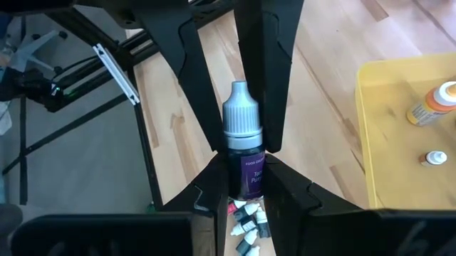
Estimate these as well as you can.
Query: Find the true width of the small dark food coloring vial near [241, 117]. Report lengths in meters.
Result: 0.013 m.
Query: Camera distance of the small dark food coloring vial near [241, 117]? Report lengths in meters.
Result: 0.086 m.
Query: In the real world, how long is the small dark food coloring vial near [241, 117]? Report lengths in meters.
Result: 0.047 m.
